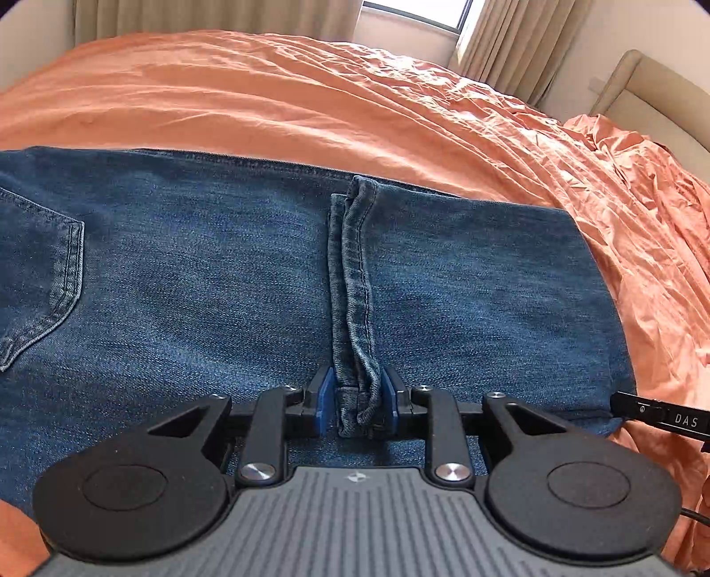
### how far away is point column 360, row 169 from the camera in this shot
The depth is 30.2 centimetres.

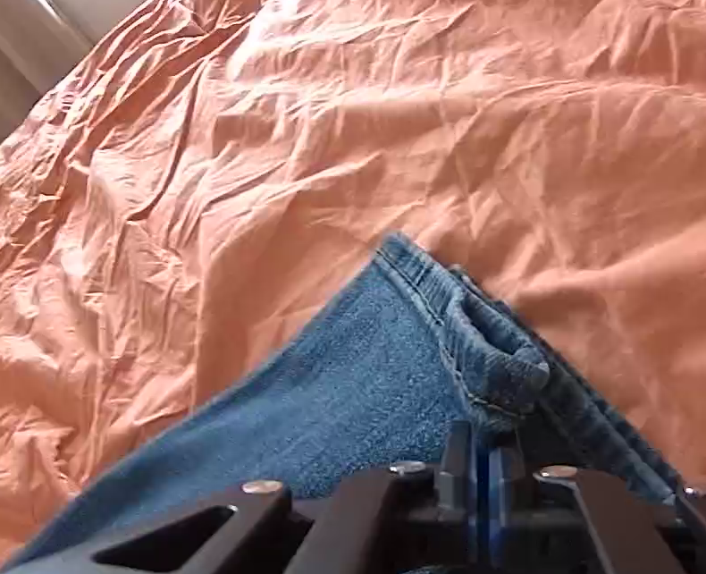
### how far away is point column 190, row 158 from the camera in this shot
The depth is 52.8 centimetres.

